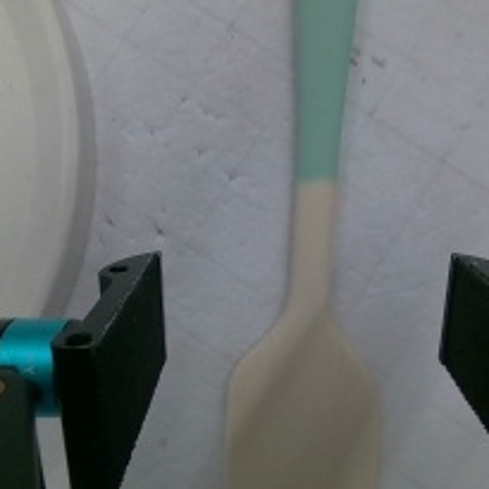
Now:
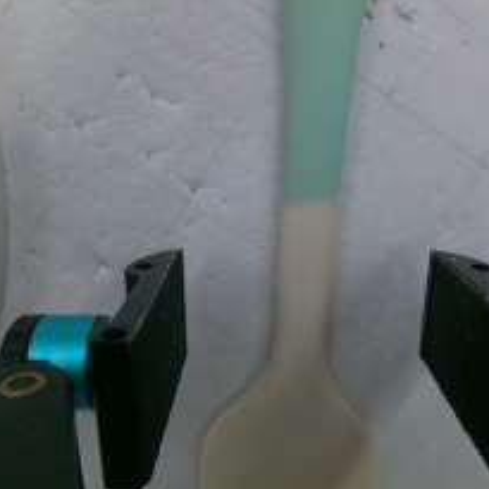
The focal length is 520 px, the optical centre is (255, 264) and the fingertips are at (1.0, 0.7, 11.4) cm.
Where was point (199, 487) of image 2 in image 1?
[225, 429]
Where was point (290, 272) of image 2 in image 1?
[301, 238]
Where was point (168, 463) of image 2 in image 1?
[198, 406]
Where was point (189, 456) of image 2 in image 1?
[218, 398]
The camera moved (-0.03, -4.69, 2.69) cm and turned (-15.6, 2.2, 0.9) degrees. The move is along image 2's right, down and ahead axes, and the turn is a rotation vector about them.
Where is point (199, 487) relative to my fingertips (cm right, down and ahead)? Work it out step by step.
In image 1: (225, 429)
Lens distortion: small
Corrected for the turn = (225, 429) rotated by (15.6, -2.2, -0.9) degrees = (208, 283)
Shift in y = 283 - 487 = -204 px
Pixels from centre = 283 - 264 = 19 px
Depth = (focal length · move down - pixels from centre · move ahead) / shift = (520 · (-4.69) - 19 · 2.69) / (-204) = (-2438.8 - 51.11) / (-204) = -2489.91 / (-204) = 12.2 cm
Right of the camera = (x - centre x) · depth / focal length = (199 - 255) · 12.2 / 520 = -1.3 cm
Down from the camera = (y - centre y) · depth / focal length = (487 - 264) · 12.2 / 520 = 5.2 cm
From the fingertips = (right, down, depth) - fingertips = (-1.3, 5.2, 12.2) - (1.0, 0.7, 11.4) = (-2.3, 4.5, 0.8) cm
Is that point where the fingertips would close? no
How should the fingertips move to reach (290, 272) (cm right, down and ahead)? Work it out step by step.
In image 1: (301, 238)
Lens distortion: small
Corrected for the turn = (301, 238) rotated by (15.6, -2.2, -0.9) degrees = (281, 90)
Shift in y = 90 - 272 = -182 px
Pixels from centre = 90 - 264 = -174 px
Depth = (focal length · move down - pixels from centre · move ahead) / shift = (520 · (-4.69) - (-174) · 2.69) / (-182) = (-2438.8 - (-468.06)) / (-182) = -1970.74 / (-182) = 10.8 cm
Right of the camera = (x - centre x) · depth / focal length = (290 - 255) · 10.8 / 520 = 0.7 cm
Down from the camera = (y - centre y) · depth / focal length = (272 - 264) · 10.8 / 520 = 0.2 cm
From the fingertips = (right, down, depth) - fingertips = (0.7, 0.2, 10.8) - (1.0, 0.7, 11.4) = (-0.3, -0.5, -0.6) cm
Is that point where the fingertips would close? yes
